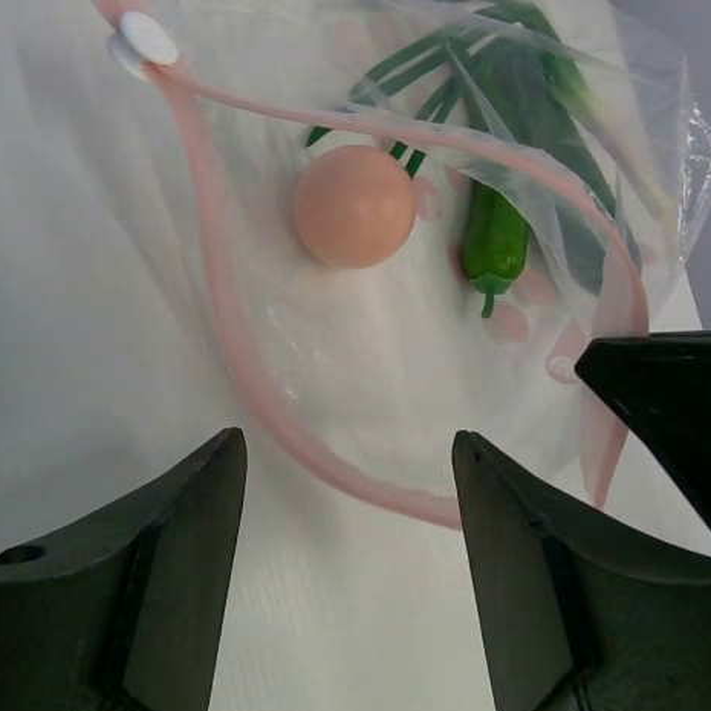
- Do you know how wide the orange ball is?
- The width across the orange ball works out to 50 millimetres.
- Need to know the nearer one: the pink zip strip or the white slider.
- When the pink zip strip and the white slider are compared by distance to the camera, the closer is the white slider.
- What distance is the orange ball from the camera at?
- The distance between the camera and the orange ball comes out to 224 millimetres.
